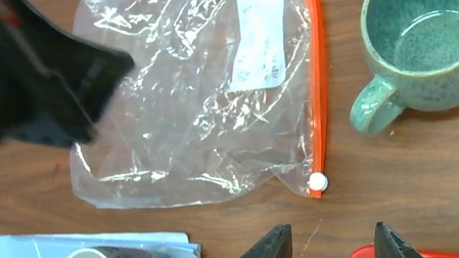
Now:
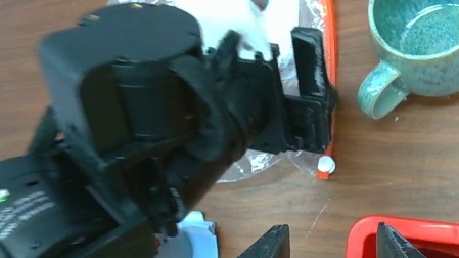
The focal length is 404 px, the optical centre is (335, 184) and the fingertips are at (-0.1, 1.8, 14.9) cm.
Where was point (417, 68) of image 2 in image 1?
[415, 84]
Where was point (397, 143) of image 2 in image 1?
[393, 160]
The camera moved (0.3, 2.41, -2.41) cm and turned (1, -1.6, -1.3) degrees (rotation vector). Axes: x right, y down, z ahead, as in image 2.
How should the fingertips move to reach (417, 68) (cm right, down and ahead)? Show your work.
Same point in image 1: (415, 84)
Lens distortion: small
Corrected for the turn = (415, 84) rotated by (-1, 1.6, 1.3) degrees = (429, 93)
Parallax in y = 93 - 68 = 25 px
Pixels from centre = 93 - 184 = -91 px
Depth = (focal length * move down - pixels from centre * move ahead) / parallax = (404 * 2.41 - (-91) * (-2.41)) / 25 = (973.64 - 219.31) / 25 = 754.33 / 25 = 30.2 cm
Right of the camera = (x - centre x) * depth / focal length = (417 - 335) * 30.2 / 404 = 6.1 cm
Down from the camera = (y - centre y) * depth / focal length = (68 - 184) * 30.2 / 404 = -8.7 cm
Offset = (right, down, depth) - fingertips = (6.1, -8.7, 30.2) - (-0.1, 1.8, 14.9) = (6.2, -10.5, 15.3) cm
Between the fingers? no
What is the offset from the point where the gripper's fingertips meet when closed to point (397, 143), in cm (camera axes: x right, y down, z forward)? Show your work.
Same point in image 1: (393, 160)
Lens distortion: small
Corrected for the turn = (393, 160) rotated by (-1, 1.6, 1.3) degrees = (405, 168)
Parallax in y = 168 - 143 = 25 px
Pixels from centre = 168 - 184 = -16 px
Depth = (focal length * move down - pixels from centre * move ahead) / parallax = (404 * 2.41 - (-16) * (-2.41)) / 25 = (973.64 - 38.56) / 25 = 935.08 / 25 = 37.4 cm
Right of the camera = (x - centre x) * depth / focal length = (397 - 335) * 37.4 / 404 = 5.7 cm
Down from the camera = (y - centre y) * depth / focal length = (143 - 184) * 37.4 / 404 = -3.8 cm
Offset = (right, down, depth) - fingertips = (5.7, -3.8, 37.4) - (-0.1, 1.8, 14.9) = (5.8, -5.6, 22.5) cm
Between the fingers? no
